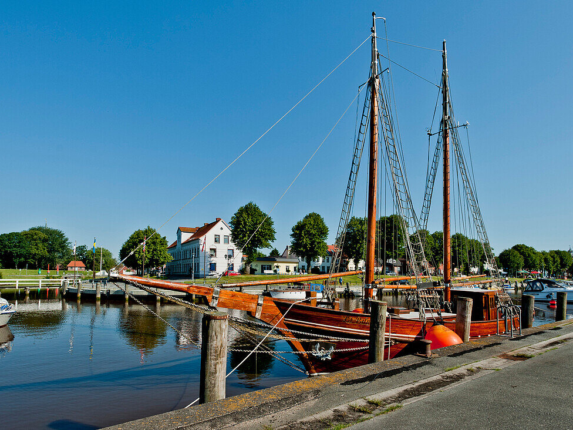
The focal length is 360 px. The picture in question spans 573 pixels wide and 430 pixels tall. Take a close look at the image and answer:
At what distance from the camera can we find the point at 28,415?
967 cm

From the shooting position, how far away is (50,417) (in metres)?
9.58

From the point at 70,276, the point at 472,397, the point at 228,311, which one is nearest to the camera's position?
the point at 472,397

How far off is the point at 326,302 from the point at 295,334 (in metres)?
3.15

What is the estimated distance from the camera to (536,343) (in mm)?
10020

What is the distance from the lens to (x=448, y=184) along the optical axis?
69.3 ft

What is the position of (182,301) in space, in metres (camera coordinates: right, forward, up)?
(-2.59, 9.04, -2.15)

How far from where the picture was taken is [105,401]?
1065 cm

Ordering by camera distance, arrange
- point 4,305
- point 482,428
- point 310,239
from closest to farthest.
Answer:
point 482,428 → point 4,305 → point 310,239

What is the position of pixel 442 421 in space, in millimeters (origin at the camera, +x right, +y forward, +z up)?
(2034, 4690, -2687)

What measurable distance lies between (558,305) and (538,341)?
35.2 feet

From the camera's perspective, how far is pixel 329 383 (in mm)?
6103

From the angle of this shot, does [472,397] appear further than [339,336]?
No

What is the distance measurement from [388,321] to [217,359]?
286 inches

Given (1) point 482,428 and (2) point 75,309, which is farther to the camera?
(2) point 75,309

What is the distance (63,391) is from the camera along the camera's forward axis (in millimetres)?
11475

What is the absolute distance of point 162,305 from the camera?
36763 mm

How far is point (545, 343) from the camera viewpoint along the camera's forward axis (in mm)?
10095

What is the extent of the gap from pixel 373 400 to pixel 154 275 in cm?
7660

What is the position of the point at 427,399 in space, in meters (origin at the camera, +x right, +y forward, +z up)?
(2.14, 5.50, -2.81)

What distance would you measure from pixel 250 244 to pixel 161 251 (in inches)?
619

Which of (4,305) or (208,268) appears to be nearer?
(4,305)

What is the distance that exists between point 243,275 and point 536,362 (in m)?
56.7
